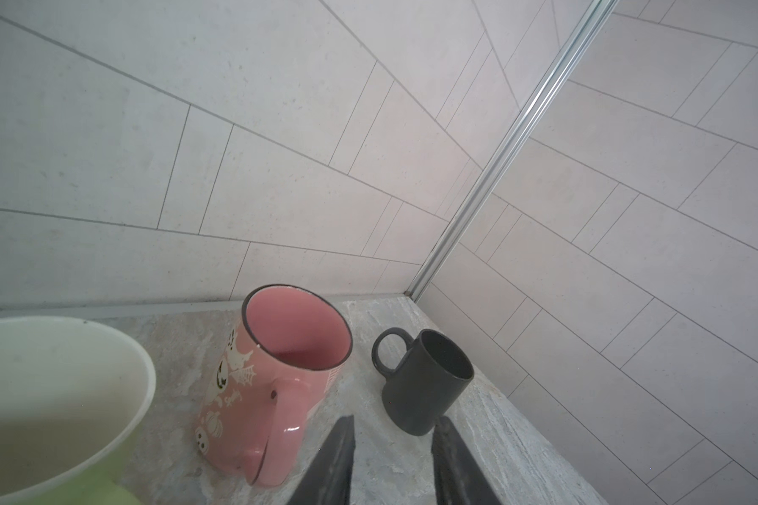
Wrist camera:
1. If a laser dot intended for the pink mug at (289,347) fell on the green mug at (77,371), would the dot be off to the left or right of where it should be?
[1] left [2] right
[1]
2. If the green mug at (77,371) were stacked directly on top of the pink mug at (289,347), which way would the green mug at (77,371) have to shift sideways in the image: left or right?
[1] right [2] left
[1]
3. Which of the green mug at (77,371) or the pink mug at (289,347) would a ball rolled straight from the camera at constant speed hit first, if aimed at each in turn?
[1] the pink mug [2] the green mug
[2]
